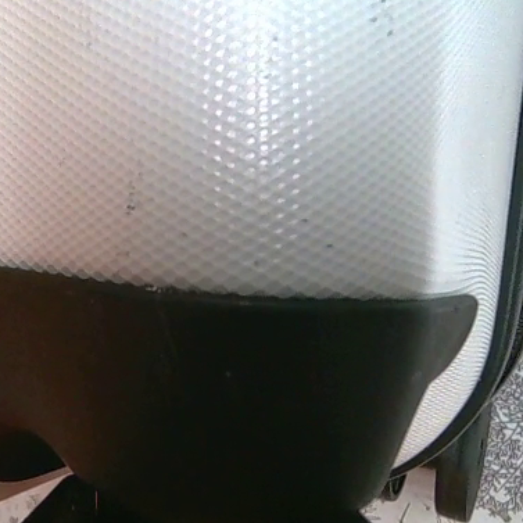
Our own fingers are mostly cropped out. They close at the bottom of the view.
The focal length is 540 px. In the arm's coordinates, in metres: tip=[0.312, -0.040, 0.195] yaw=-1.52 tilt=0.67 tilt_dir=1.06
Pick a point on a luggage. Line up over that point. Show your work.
Luggage: at (157, 151)
Where the gripper would land: (194, 502)
Error right in the image ≈ 0.012 m, after correcting for the viewing angle (in raw pixels, the point is left of the landing spot)
Error up in the image ≈ 0.055 m
Image right, in the arm's axes = (cos(yaw), sin(yaw)) = (cos(-1.52), sin(-1.52)) = (0.051, -0.999)
Image up, in the arm's axes = (-sin(yaw), cos(yaw)) = (0.999, 0.051)
Move = error right · image right + error up · image up = 0.012 · (0.051, -0.999) + 0.055 · (0.999, 0.051) = (0.056, -0.009) m
Goal = tip + move = (0.312, -0.040) + (0.056, -0.009) = (0.368, -0.049) m
Length of the move = √(0.056² + (-0.009)²) = 0.057 m
Lined up to begin with (within 0.02 m)? 0.057 ≥ 0.02, so no
